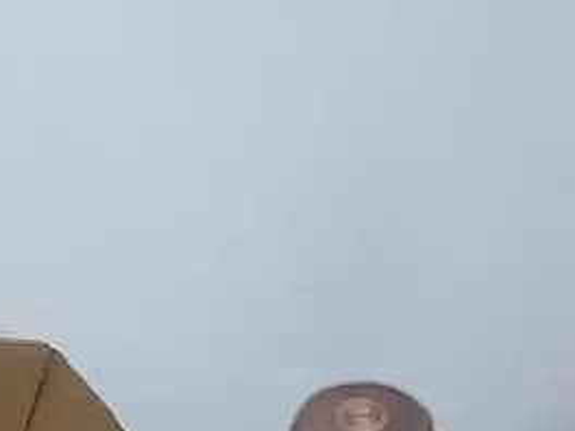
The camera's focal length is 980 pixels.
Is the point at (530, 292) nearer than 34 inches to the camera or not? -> yes
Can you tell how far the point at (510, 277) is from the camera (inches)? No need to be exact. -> 26 inches
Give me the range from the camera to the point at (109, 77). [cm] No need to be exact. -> 52 centimetres
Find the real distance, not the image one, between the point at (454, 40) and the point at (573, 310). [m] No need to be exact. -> 0.24 metres
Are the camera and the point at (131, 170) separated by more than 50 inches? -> no
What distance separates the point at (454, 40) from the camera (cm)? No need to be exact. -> 59 centimetres
